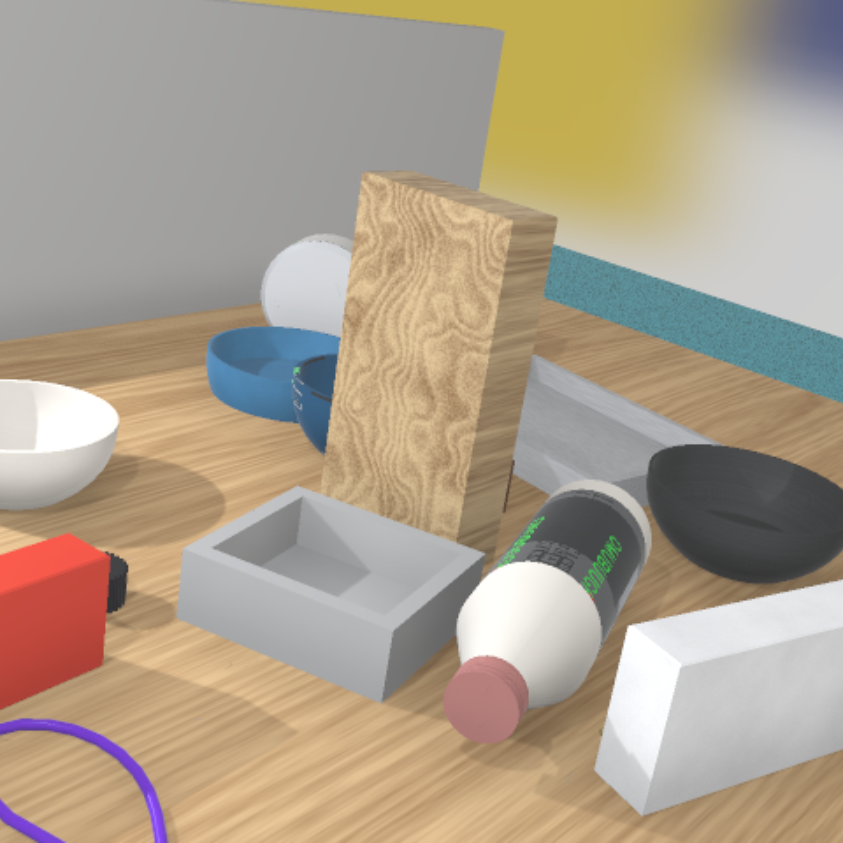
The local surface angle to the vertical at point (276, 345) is 6°.
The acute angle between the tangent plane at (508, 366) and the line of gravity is 0°.
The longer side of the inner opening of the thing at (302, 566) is 0.09 meters.
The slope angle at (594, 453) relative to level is 0°.
